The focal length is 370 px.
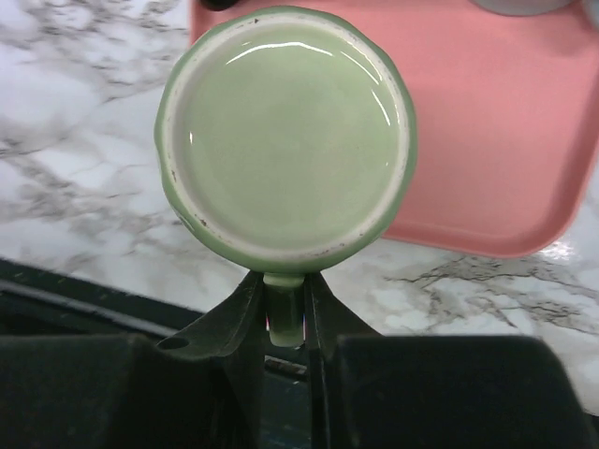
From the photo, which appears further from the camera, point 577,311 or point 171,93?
point 577,311

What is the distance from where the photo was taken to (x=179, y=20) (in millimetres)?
220

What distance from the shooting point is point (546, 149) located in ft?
0.63

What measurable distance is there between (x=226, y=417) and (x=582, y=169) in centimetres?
20.6

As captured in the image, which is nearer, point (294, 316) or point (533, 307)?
point (294, 316)

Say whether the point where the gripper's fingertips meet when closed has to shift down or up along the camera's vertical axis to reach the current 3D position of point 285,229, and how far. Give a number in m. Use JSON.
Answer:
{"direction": "up", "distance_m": 0.019}

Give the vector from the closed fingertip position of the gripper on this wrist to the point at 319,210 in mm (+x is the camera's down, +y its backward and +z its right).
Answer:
(-24, 46, 11)

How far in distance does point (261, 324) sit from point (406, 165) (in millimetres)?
61

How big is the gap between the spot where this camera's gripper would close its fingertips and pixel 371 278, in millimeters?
103

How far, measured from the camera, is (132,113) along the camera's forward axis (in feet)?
0.80

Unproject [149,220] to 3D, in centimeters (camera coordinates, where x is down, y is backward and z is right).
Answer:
(-0.5, -26.5, -11.1)

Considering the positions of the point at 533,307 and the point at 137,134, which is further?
the point at 137,134

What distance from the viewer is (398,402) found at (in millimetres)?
31

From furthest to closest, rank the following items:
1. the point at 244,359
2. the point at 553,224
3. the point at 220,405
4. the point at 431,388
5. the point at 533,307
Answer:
the point at 533,307 > the point at 553,224 > the point at 244,359 > the point at 220,405 > the point at 431,388

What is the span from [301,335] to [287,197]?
5.2cm

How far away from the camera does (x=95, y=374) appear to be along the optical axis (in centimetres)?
3.3

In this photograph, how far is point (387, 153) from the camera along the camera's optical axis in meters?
0.10

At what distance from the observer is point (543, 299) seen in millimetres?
216

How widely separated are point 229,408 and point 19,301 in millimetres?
354

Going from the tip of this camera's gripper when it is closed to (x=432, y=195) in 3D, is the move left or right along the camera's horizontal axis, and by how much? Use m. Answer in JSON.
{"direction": "right", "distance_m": 0.081}

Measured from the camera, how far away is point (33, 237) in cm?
29.7

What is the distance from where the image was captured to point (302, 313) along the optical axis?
0.12m

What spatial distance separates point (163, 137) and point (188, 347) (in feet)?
0.19

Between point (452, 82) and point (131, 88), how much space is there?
198 millimetres

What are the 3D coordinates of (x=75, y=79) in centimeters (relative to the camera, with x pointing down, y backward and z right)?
(-10.0, -24.8, -15.5)

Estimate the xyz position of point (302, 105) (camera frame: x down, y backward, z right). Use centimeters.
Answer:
(-3.3, -9.9, 0.0)

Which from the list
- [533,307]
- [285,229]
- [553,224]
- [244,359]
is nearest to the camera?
[244,359]
